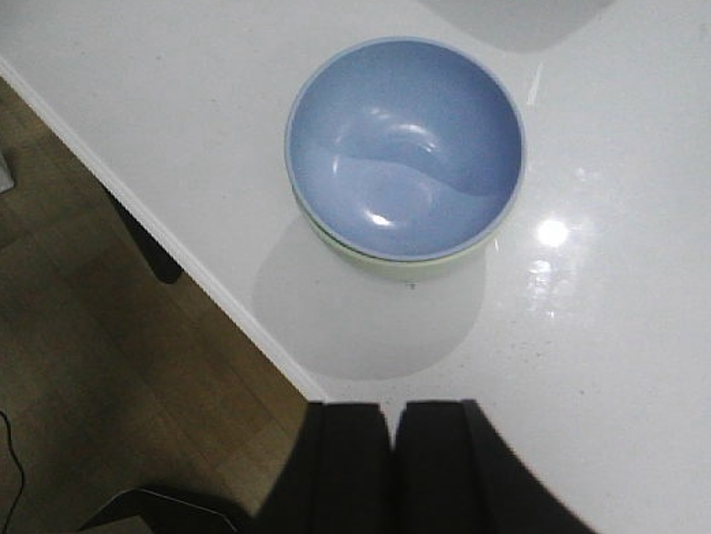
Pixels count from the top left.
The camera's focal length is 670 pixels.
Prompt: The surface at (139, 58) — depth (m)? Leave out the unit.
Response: 0.515

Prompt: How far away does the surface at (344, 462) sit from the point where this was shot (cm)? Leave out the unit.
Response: 9.4

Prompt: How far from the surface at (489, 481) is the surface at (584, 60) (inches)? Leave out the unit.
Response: 18.6

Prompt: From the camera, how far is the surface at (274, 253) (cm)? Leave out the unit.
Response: 43.0

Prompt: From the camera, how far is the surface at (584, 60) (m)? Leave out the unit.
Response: 0.495

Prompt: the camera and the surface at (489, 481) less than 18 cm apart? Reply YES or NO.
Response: YES

